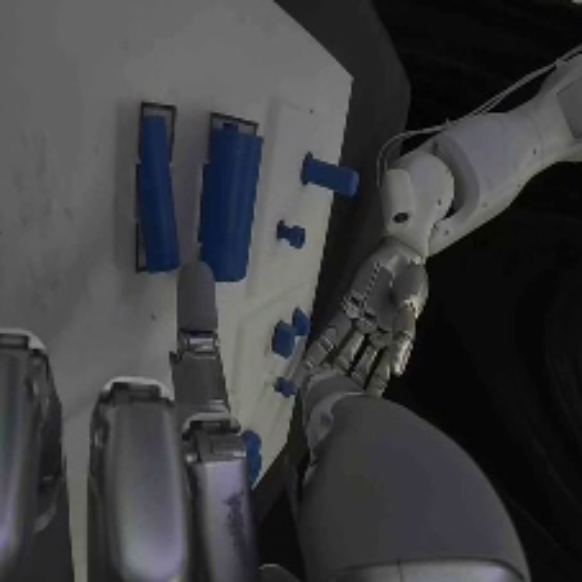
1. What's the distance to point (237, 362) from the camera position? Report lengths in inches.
10.1 inches
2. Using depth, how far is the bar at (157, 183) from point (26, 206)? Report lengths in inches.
2.0 inches
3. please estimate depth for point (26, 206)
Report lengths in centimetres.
9.6 centimetres
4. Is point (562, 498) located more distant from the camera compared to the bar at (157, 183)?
Yes
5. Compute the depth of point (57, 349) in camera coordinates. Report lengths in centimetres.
11.8 centimetres
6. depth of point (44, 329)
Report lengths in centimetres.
11.1 centimetres
